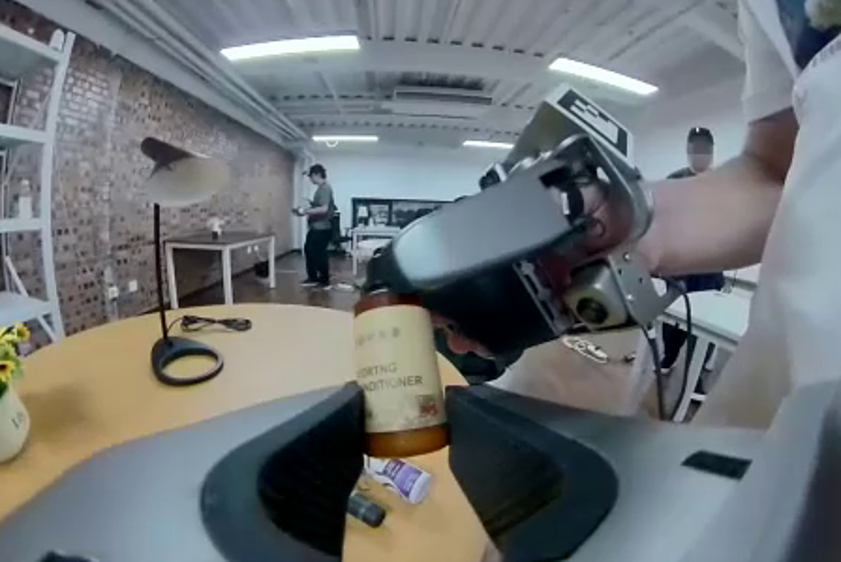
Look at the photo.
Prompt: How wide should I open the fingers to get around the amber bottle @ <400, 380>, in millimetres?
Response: 30

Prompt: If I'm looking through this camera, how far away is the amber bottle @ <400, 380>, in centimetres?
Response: 9.3

